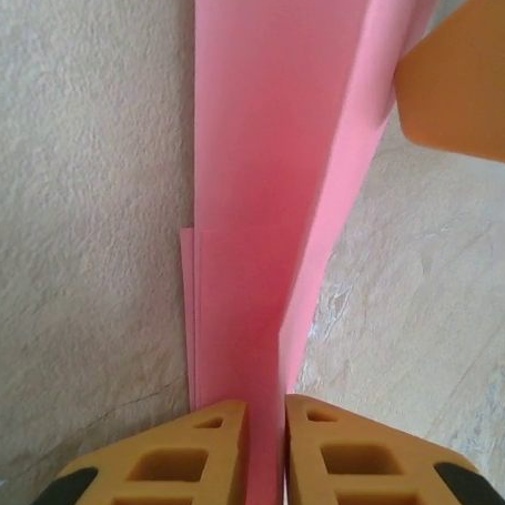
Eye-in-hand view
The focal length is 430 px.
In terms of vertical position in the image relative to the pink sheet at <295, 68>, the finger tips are further down.
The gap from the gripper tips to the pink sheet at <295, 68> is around 7.3cm.
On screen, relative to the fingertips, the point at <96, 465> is lower.
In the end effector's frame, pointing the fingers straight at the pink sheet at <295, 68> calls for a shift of 0.7cm right and 6.8cm up.
